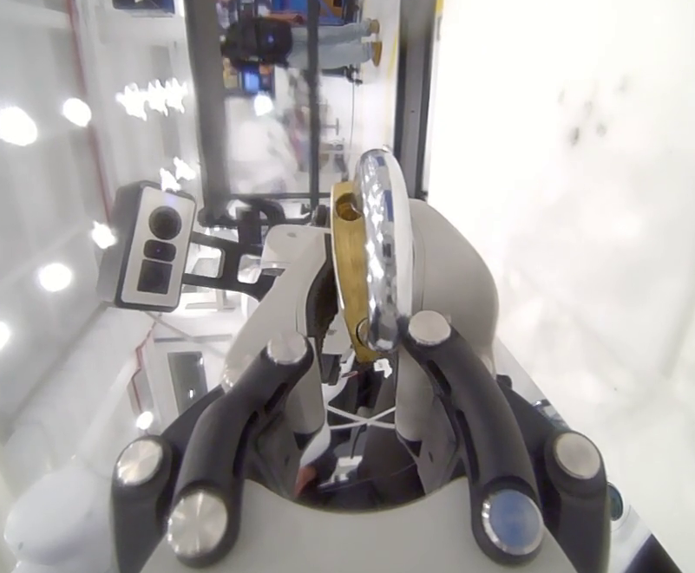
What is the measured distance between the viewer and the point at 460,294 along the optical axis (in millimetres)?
102

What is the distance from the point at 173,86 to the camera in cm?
476.3

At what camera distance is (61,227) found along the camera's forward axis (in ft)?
15.713

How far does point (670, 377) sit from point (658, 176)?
0.103m

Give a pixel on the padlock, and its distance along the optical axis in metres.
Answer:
(345, 259), 0.103 metres

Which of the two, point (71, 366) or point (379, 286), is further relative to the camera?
point (71, 366)

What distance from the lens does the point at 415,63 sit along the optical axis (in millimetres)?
1191

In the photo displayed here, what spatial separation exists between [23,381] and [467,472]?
590.1cm

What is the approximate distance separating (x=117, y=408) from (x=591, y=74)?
599.6cm

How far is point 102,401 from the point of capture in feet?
16.626

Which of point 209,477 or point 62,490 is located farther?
point 62,490

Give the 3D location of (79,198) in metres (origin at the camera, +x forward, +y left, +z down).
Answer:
(4.935, 3.168, -1.038)

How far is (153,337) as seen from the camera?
18.730 ft

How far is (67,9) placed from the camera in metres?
4.228

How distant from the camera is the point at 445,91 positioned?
0.500 metres

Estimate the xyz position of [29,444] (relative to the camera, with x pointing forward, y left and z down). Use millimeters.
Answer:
(4666, 3405, 1697)

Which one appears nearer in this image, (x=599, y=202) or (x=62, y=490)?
(x=599, y=202)

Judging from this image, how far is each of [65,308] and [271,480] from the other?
5.964 m
